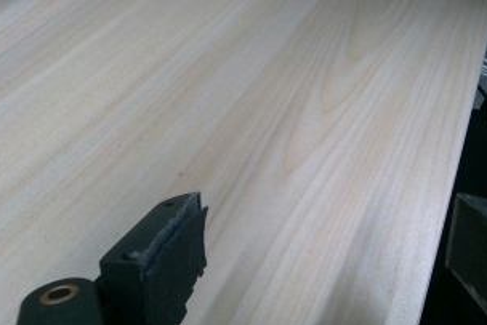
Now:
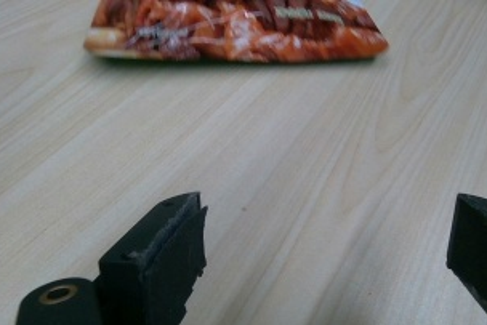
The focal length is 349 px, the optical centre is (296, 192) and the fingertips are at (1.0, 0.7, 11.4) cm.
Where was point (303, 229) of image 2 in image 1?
[243, 192]
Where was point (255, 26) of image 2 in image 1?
out of view
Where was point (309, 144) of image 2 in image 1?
[251, 107]
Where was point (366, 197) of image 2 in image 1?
[308, 158]
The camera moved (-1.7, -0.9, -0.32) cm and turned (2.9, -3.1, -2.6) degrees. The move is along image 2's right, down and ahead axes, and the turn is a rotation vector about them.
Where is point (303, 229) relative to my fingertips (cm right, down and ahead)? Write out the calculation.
Same point in image 1: (243, 192)
Lens distortion: small
Without the rotation = (243, 192) rotated by (-2.9, 3.1, 2.6) degrees = (262, 208)
Disparity in x = 262 − 303 = -41 px
Pixels from centre = 262 − 296 = -34 px
Depth = (focal length × move right − pixels from centre × move ahead) ÷ disparity = (349 × (-1.7) − (-34) × (-0.32)) ÷ (-41) = (-593.3 − 10.88) ÷ (-41) = -604.18 ÷ (-41) = 14.7 cm
Right of the camera = (x − centre x) × depth ÷ focal length = (303 − 296) × 14.7 ÷ 349 = 0.3 cm
Down from the camera = (y − centre y) × depth ÷ focal length = (229 − 192) × 14.7 ÷ 349 = 1.6 cm
Offset = (right, down, depth) − fingertips = (0.3, 1.6, 14.7) − (1.0, 0.7, 11.4) = (-0.7, 0.9, 3.3) cm
Between the fingers? no
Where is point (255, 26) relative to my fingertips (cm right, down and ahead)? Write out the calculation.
Same point in image 1: out of view, so can't triangulate
Depth ≈ 18.6 cm
Right of the camera = (x − centre x) × depth ÷ focal length = (255 − 296) × 18.6 ÷ 349 = -2.2 cm
Down from the camera = (y − centre y) × depth ÷ focal length = (26 − 192) × 18.6 ÷ 349 = -8.8 cm
Offset = (right, down, depth) − fingertips = (-2.2, -8.8, 18.6) − (1.0, 0.7, 11.4) = (-3.2, -9.5, 7.2) cm
Between the fingers? no
